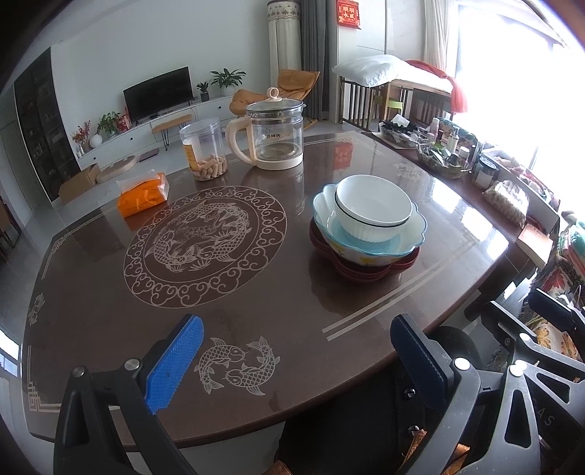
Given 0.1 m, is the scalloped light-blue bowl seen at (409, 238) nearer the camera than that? No
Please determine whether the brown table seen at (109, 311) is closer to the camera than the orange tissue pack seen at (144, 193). Yes
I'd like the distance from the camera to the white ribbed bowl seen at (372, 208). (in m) About 0.314 m
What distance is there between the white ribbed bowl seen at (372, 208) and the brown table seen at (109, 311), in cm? About 48.5 cm
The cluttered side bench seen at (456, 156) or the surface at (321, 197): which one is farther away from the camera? The cluttered side bench seen at (456, 156)
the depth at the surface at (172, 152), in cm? About 201.0 cm
